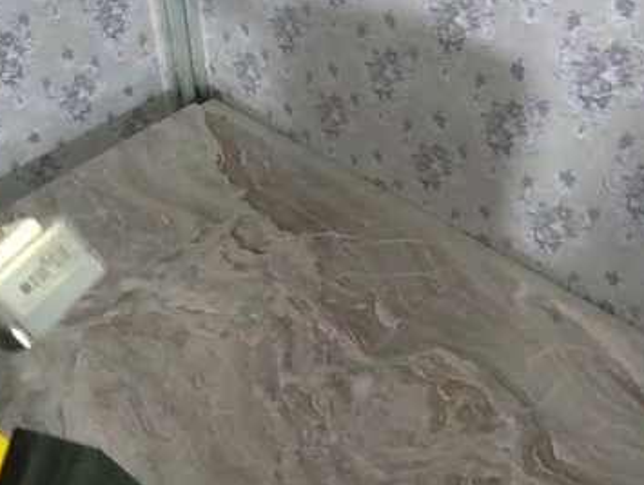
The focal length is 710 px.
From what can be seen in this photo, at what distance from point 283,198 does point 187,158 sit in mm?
113

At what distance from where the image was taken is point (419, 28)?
56.8 cm

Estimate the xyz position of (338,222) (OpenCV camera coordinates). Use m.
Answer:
(0.014, -0.016, 0.622)

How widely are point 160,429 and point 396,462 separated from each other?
0.519 feet

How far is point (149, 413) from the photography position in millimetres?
473

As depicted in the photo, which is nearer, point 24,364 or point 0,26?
point 24,364

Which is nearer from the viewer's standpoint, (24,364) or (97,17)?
(24,364)

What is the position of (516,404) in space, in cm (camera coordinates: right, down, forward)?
(13.3, 11.1, 48.3)

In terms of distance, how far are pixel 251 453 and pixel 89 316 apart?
17.8cm

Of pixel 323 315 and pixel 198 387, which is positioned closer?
pixel 198 387

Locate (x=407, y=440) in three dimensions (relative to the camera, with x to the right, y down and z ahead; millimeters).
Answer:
(56, 131, 460)

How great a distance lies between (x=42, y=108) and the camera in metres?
0.695

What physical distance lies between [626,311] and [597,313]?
0.030 meters

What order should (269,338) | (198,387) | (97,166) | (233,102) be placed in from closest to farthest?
(198,387) → (269,338) → (97,166) → (233,102)

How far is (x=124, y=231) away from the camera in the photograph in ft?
2.004

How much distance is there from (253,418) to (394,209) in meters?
0.248

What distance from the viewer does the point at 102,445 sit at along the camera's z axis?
45.3 cm

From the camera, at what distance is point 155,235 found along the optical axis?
60.7 centimetres

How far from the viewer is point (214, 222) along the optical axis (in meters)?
0.620

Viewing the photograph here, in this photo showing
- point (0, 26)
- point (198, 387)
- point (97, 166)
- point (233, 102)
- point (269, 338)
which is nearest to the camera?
point (198, 387)

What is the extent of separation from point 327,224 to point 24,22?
0.326m

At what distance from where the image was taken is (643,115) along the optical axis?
0.477 m

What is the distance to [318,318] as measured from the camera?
539 mm
